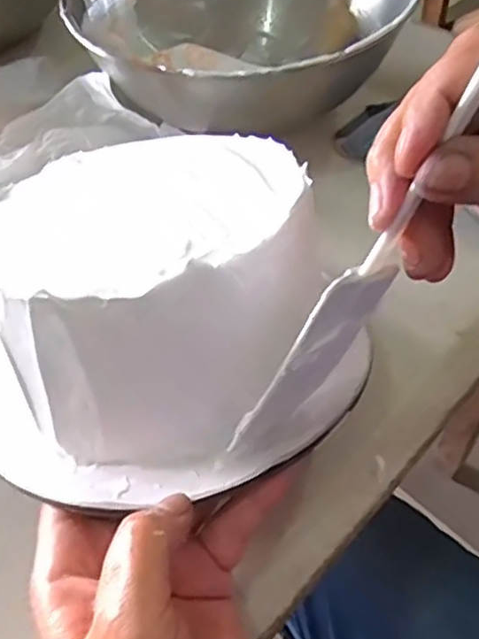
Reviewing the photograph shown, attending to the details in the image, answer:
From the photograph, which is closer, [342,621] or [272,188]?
[272,188]

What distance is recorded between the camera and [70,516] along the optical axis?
26.5cm

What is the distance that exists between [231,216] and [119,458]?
0.109 metres

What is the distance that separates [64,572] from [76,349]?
8.2cm

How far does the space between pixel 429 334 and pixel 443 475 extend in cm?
78.9

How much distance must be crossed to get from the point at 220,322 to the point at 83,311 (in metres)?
0.050

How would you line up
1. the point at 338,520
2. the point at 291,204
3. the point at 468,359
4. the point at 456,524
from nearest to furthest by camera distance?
the point at 291,204, the point at 338,520, the point at 468,359, the point at 456,524

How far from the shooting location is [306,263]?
28.2cm

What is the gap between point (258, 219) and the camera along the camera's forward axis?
25.8cm

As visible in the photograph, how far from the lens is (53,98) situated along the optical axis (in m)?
0.506

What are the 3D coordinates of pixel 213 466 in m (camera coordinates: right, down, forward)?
(-0.010, 0.058, 0.267)

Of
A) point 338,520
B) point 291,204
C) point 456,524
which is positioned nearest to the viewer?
point 291,204

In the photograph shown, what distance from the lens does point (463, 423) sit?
0.982 m

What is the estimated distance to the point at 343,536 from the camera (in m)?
0.312

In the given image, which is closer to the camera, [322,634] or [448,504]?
[322,634]

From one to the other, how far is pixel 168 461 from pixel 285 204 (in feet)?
0.373

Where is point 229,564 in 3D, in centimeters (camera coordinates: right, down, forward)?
(-0.4, 9.7, 27.1)

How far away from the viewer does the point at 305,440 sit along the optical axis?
272 millimetres

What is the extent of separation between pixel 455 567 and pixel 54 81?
1.631 feet

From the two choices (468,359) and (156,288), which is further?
(468,359)

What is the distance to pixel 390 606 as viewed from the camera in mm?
496

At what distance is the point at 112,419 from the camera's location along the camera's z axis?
26.3 centimetres

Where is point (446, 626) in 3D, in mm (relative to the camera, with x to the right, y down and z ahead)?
(147, 217, 487)
